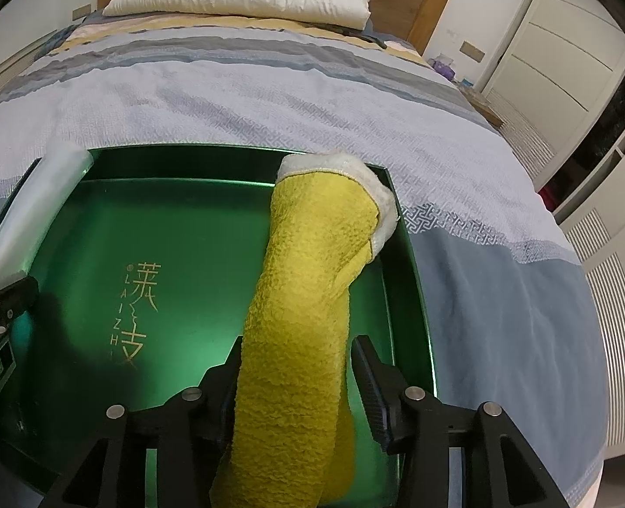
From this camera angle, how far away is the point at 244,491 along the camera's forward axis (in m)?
0.055

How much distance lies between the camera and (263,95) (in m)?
0.302

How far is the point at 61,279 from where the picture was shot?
0.406ft

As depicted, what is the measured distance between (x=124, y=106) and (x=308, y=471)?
39.2cm

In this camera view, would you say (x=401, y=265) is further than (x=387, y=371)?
Yes

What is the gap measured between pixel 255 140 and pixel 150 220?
12.8 centimetres

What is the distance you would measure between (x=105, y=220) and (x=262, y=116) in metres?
0.195

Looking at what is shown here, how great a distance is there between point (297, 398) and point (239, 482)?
0.034m

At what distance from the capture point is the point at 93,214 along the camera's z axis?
0.510 ft

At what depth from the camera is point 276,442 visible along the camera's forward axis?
0.064 meters

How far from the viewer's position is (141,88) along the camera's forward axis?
0.906 feet

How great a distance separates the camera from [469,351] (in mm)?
167

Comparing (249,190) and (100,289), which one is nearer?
(100,289)

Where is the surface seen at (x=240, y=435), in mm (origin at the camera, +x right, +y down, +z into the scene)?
(-20, 53, 64)

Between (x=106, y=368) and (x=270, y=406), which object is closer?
(x=270, y=406)

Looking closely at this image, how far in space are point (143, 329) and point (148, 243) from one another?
0.060 metres

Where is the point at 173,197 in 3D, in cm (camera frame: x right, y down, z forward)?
(-10.3, -4.4, 18.1)

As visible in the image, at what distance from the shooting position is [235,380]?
8.0cm

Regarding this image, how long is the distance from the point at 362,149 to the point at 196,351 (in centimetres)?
24.7

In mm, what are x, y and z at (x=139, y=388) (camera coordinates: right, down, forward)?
(-93, 72, 110)

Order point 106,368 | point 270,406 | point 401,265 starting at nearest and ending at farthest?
point 270,406
point 106,368
point 401,265

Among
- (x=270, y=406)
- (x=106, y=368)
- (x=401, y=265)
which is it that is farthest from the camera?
(x=401, y=265)

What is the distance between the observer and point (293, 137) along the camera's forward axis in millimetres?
256
